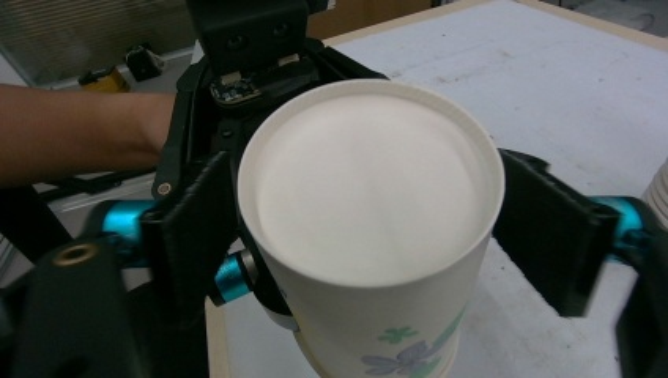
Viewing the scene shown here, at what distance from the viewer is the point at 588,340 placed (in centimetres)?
18.3

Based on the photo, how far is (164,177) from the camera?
4.67 inches

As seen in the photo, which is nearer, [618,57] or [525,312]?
[525,312]

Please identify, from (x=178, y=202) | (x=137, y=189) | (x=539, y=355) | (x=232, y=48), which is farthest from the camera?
(x=137, y=189)

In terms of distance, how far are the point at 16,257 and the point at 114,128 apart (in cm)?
133.3

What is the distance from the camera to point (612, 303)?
0.195m

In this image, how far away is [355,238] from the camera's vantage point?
6.5cm

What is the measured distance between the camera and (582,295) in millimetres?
69

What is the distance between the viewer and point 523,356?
182 mm

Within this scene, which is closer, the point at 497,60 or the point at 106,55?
the point at 497,60

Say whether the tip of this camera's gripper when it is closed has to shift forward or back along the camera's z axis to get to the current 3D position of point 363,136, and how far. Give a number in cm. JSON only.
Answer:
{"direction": "back", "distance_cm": 3.7}

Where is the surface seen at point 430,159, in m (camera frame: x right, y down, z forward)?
(0.020, -0.006, 0.072)

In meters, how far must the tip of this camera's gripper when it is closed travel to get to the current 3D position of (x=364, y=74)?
0.071

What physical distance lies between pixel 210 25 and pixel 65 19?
7.088 ft

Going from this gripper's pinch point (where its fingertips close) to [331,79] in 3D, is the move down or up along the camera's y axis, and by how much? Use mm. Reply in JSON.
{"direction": "up", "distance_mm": 59}

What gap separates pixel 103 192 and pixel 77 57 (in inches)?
38.05

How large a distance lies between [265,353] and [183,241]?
0.537ft

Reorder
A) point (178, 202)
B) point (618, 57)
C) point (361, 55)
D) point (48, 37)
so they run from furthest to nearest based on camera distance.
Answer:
point (48, 37) → point (361, 55) → point (618, 57) → point (178, 202)

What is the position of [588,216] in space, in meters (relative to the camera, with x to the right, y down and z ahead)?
(0.048, 0.005, 0.064)

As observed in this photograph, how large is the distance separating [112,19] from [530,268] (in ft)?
7.177

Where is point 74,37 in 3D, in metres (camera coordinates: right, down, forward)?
(-1.327, -0.777, 1.742)

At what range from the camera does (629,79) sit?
34.6cm

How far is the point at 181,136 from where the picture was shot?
0.139 meters

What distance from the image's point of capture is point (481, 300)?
20.8cm

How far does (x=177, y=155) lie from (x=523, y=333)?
0.659 feet

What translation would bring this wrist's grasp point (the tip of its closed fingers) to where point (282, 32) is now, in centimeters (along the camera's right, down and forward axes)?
(-3.2, -7.8, 4.3)

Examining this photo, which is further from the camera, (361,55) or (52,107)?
(361,55)
